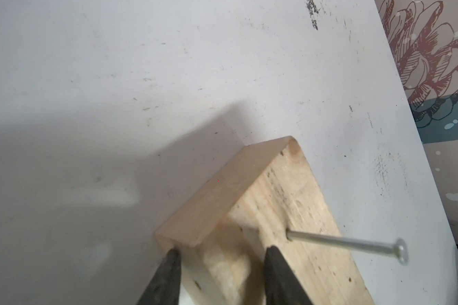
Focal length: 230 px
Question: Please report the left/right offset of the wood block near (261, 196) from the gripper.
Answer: Seen from the wrist camera, the wood block near (261, 196) is offset from the fingertips by 1.8cm right.

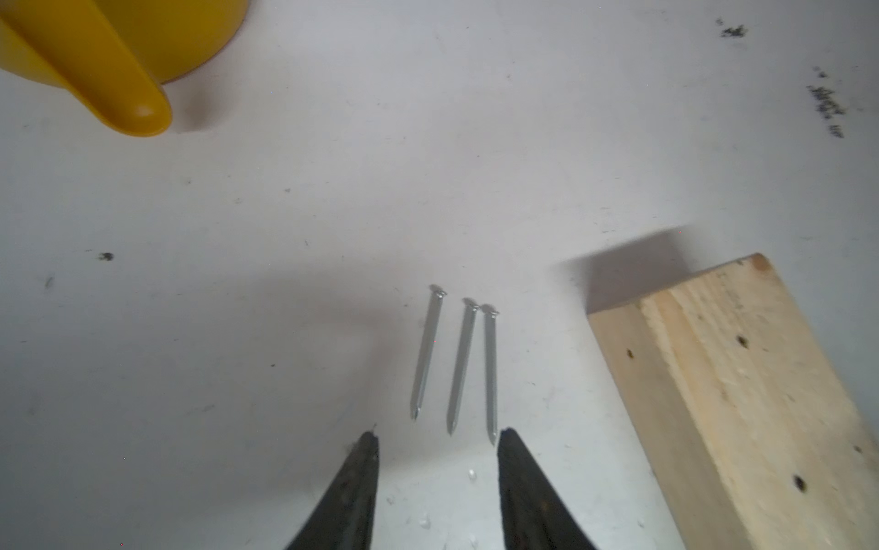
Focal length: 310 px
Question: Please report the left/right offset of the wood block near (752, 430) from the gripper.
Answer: Seen from the wrist camera, the wood block near (752, 430) is offset from the fingertips by 12.8cm right.

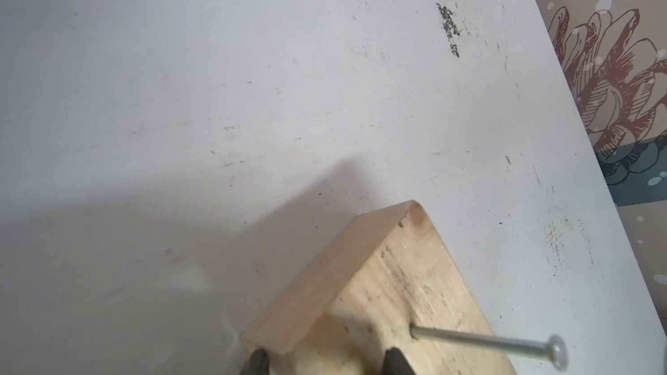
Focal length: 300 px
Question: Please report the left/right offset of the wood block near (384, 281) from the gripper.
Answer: Seen from the wrist camera, the wood block near (384, 281) is offset from the fingertips by 2.1cm right.

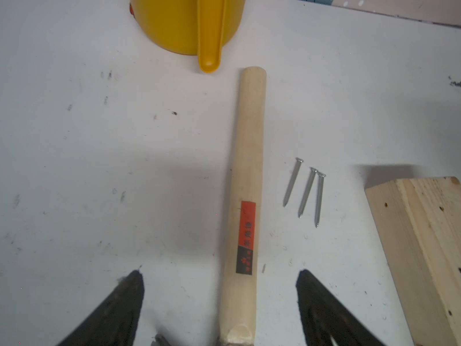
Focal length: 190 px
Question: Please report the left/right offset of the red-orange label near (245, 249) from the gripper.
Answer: Seen from the wrist camera, the red-orange label near (245, 249) is offset from the fingertips by 2.5cm right.

